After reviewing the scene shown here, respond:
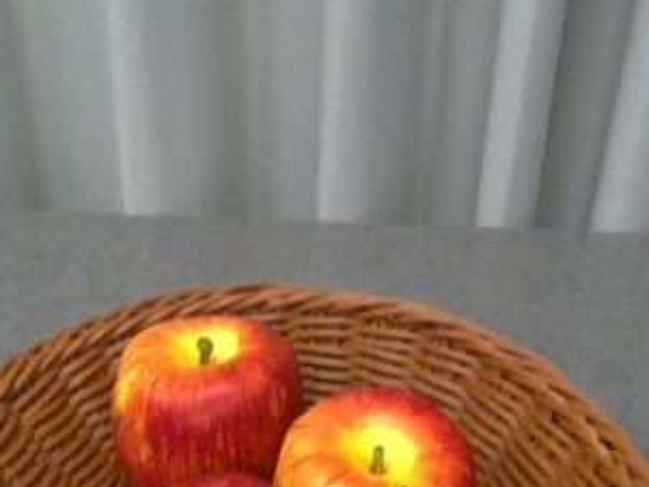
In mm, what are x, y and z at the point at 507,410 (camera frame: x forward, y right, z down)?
(318, 69, 63)

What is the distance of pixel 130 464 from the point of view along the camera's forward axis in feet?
0.965

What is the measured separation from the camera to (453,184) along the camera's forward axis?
61.7cm

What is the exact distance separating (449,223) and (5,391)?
38.7 cm

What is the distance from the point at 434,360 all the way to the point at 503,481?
0.056m

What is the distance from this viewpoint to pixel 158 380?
28.6cm

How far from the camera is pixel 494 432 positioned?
0.319 m

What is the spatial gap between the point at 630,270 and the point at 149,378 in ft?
1.207

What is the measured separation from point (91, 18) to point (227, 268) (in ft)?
0.594

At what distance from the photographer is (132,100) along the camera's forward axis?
560mm

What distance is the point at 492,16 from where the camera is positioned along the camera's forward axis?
0.563 metres

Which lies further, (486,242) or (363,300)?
(486,242)

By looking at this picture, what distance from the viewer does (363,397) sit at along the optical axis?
0.282m

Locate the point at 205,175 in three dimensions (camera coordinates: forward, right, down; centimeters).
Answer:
(60.7, -8.2, -4.6)

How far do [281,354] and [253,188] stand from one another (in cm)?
34.3

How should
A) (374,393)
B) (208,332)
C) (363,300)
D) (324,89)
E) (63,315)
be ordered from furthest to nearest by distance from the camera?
(324,89), (63,315), (363,300), (208,332), (374,393)

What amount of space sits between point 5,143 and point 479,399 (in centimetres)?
41.7

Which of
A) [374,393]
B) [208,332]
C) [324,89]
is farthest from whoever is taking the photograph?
[324,89]

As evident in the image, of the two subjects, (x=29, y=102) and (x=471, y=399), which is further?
(x=29, y=102)

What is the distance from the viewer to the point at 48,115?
2.014 feet

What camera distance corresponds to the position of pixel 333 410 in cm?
27.8

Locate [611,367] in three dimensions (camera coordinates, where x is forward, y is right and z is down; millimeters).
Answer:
(445, 150, 65)
